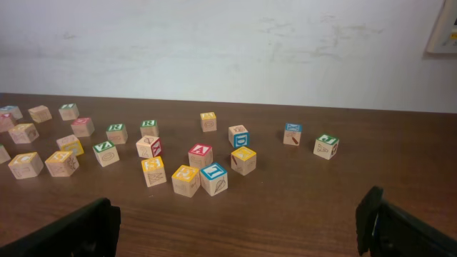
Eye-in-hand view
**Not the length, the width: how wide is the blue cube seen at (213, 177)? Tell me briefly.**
Probably around 42 mm.

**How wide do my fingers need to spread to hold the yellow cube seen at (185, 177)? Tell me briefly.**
43 mm wide.

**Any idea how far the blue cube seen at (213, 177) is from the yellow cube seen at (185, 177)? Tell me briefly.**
41 mm or so.

